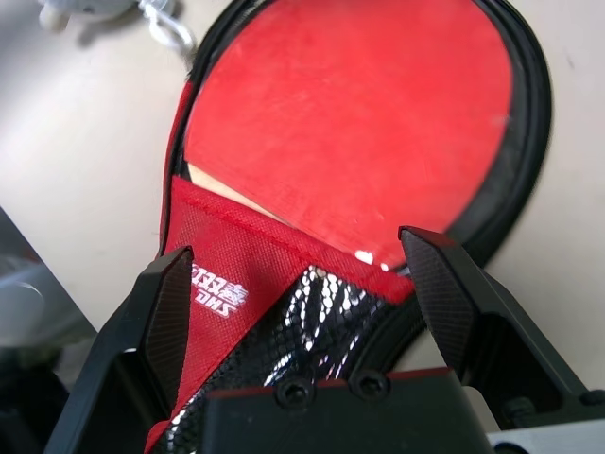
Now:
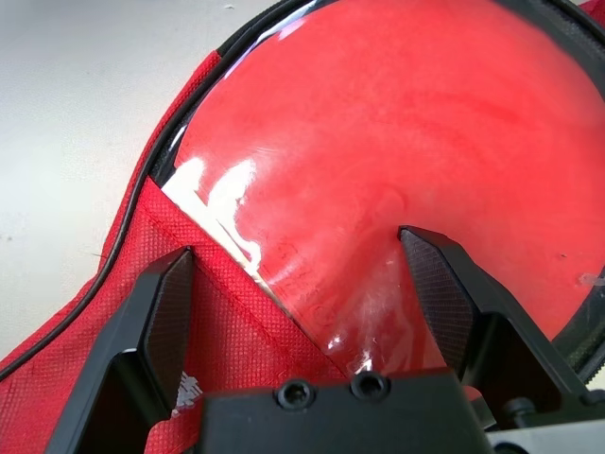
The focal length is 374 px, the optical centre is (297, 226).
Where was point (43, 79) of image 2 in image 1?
[98, 149]
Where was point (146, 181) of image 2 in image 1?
[172, 178]
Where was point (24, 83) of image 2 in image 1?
[88, 156]
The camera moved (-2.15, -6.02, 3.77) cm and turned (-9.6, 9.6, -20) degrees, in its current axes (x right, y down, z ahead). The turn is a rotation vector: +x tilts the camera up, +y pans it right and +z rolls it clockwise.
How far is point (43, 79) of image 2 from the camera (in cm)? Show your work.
Match in image 1: (98, 149)
Lens distortion: small
With the camera's turn undone = (98, 149) rotated by (9.6, -9.6, 20) degrees = (51, -20)
Shift in y = -20 - 79 = -99 px
Pixels from centre = -20 - 226 = -246 px
Depth = (focal length * move down - pixels from centre * move ahead) / shift = (374 * (-6.02) - (-246) * 3.77) / (-99) = (-2251.48 - (-927.42)) / (-99) = -1324.06 / (-99) = 13.4 cm
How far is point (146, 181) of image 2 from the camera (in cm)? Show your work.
Match in image 1: (172, 178)
Lens distortion: small
With the camera's turn undone = (172, 178) rotated by (9.6, -9.6, 20) degrees = (130, 50)
Shift in y = 50 - 181 = -131 px
Pixels from centre = 50 - 226 = -176 px
Depth = (focal length * move down - pixels from centre * move ahead) / shift = (374 * (-6.02) - (-176) * 3.77) / (-131) = (-2251.48 - (-663.52)) / (-131) = -1587.96 / (-131) = 12.1 cm
